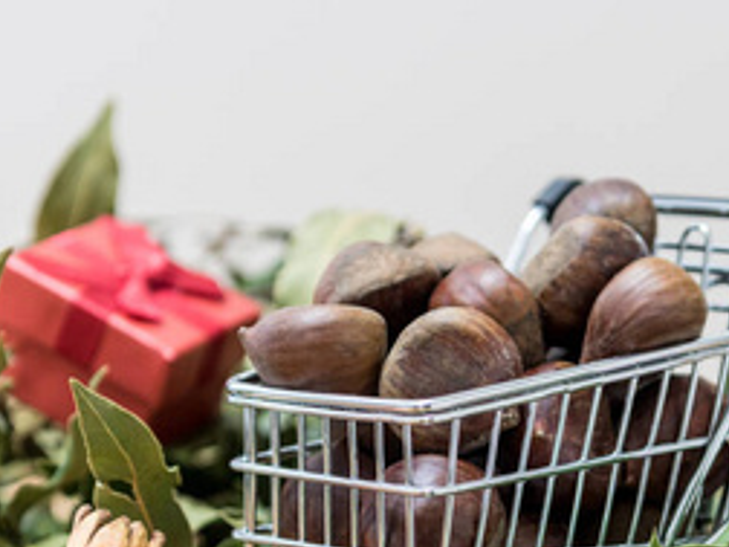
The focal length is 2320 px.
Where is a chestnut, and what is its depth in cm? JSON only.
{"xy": [319, 348], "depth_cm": 44.0}
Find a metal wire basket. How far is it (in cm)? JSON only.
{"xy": [582, 406], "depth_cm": 45.9}
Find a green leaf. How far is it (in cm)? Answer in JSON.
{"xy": [140, 496], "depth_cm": 45.9}
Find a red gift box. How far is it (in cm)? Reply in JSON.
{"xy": [120, 325], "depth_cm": 53.5}
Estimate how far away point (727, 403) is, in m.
0.477
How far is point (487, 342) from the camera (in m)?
0.443
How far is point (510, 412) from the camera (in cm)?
44.7
